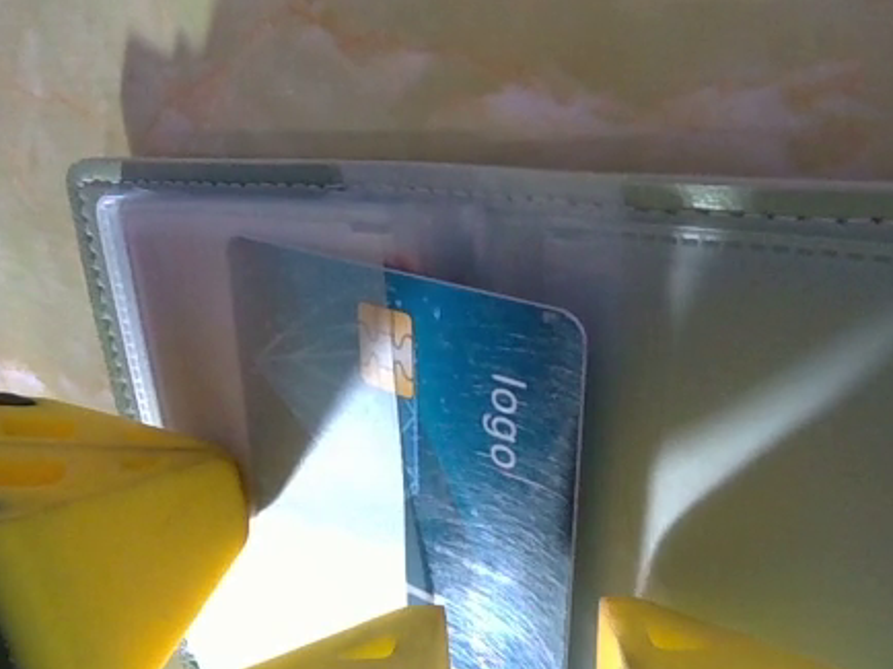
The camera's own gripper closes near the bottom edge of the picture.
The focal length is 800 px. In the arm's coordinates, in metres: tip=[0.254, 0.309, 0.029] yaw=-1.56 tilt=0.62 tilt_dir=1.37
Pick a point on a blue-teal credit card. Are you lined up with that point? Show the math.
Blue-teal credit card: pixel (476, 371)
Where the gripper would land if lowered vertically: (557, 606)
Gap right in the image ≈ -0.009 m
Gap up in the image ≈ 0.029 m
Image right, in the arm's axes = (cos(yaw), sin(yaw)) = (cos(-1.56), sin(-1.56)) = (0.011, -1.000)
Image up, in the arm's axes = (-sin(yaw), cos(yaw)) = (1.000, 0.011)
Move = gap right × image right + gap up × image up = -0.009 × (0.011, -1.000) + 0.029 × (1.000, 0.011) = (0.029, 0.009) m
New position = tip + move = (0.254, 0.309) + (0.029, 0.009) = (0.283, 0.318) m
Length of the move = √(0.029² + 0.009²) = 0.030 m
Lined up (within 0.02 m)? 0.030 ≥ 0.02, so no
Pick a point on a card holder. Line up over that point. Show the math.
Card holder: pixel (869, 418)
Where the gripper would land if lowered vertically: (557, 606)
Gap right in the image ≈ 0.032 m
Gap up in the image ≈ 0.031 m
Image right, in the arm's axes = (cos(yaw), sin(yaw)) = (cos(-1.56), sin(-1.56)) = (0.011, -1.000)
Image up, in the arm's axes = (-sin(yaw), cos(yaw)) = (1.000, 0.011)
Move = gap right × image right + gap up × image up = 0.032 × (0.011, -1.000) + 0.031 × (1.000, 0.011) = (0.031, -0.032) m
New position = tip + move = (0.254, 0.309) + (0.031, -0.032) = (0.285, 0.277) m
Length of the move = √(0.031² + (-0.032)²) = 0.045 m
Lined up before moving (within 0.02 m)? 0.045 ≥ 0.02, so no
